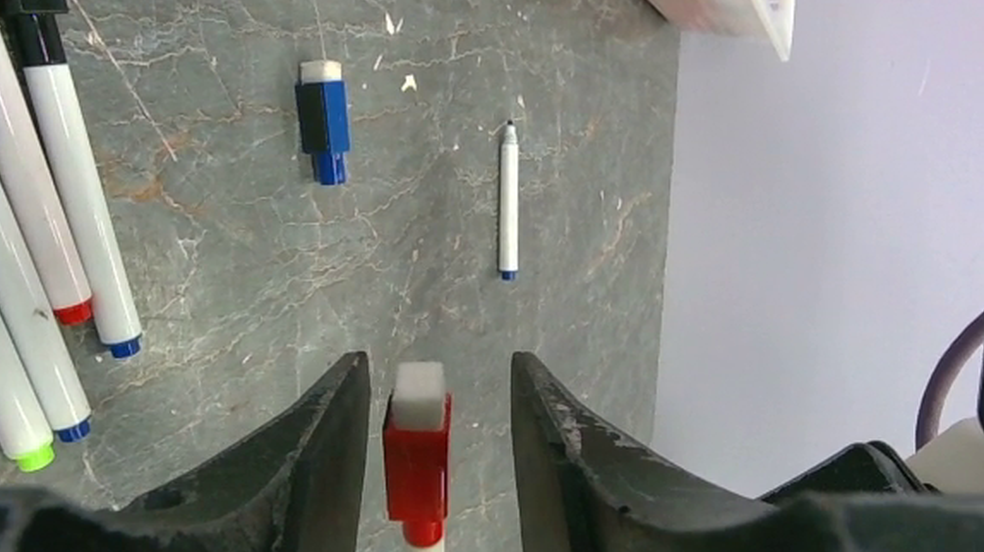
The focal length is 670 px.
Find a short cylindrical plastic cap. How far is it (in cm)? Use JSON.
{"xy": [38, 458], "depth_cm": 15.0}
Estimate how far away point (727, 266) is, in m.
0.72
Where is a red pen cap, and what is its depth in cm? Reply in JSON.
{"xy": [415, 456], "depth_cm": 12.2}
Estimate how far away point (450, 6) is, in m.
0.30
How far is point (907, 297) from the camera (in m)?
0.64
